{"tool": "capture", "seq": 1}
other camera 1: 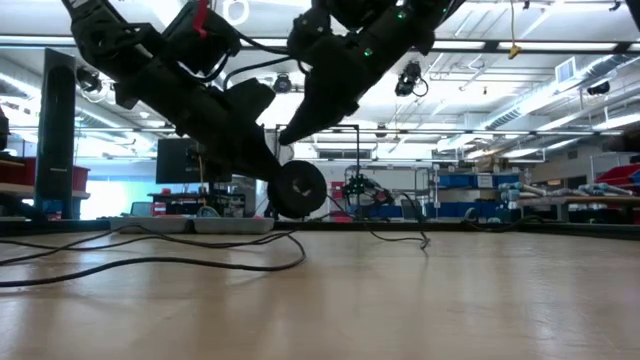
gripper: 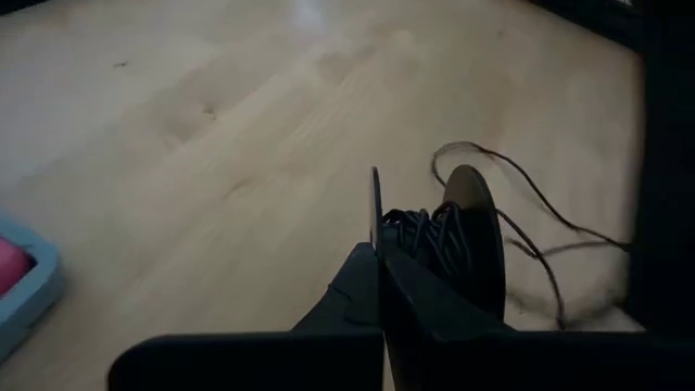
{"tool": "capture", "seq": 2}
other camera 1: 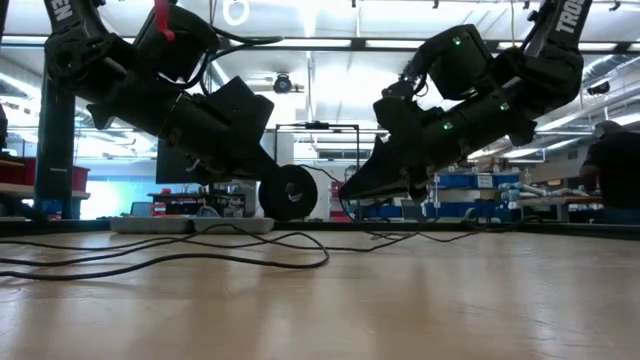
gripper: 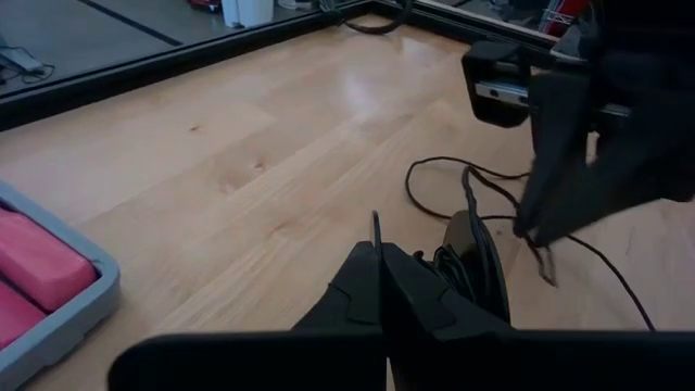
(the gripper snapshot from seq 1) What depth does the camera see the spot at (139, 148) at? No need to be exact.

Around 205mm.

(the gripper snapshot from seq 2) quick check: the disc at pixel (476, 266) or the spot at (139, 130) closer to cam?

The disc at pixel (476, 266).

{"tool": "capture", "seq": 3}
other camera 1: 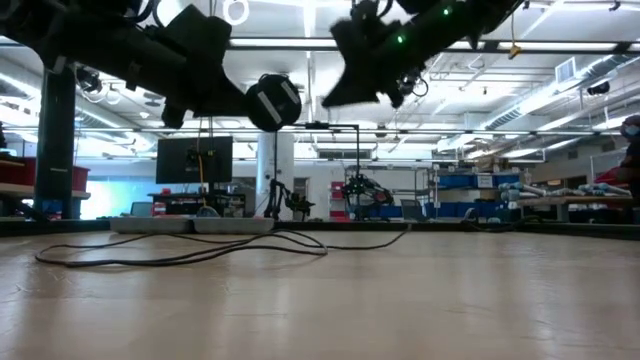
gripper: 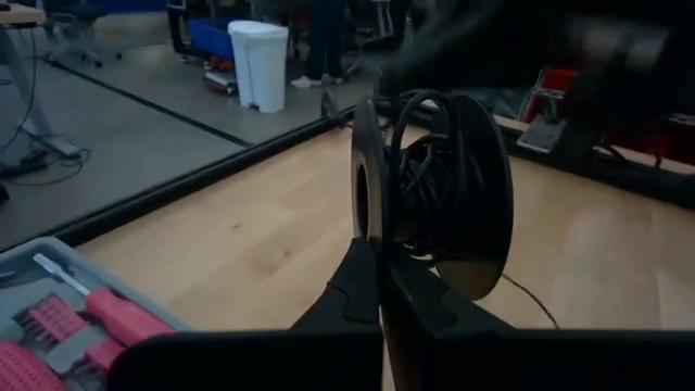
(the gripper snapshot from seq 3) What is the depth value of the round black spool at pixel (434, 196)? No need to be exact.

Around 118mm.

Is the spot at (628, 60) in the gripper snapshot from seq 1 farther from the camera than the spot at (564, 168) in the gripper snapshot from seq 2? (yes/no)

Yes.

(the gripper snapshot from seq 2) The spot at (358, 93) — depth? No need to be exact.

Around 364mm.

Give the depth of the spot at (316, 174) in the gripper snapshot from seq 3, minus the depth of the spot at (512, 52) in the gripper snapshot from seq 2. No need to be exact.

284mm.

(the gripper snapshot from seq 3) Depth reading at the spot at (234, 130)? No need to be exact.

Around 2506mm.

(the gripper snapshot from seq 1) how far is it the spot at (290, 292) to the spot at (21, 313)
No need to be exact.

Around 104mm.

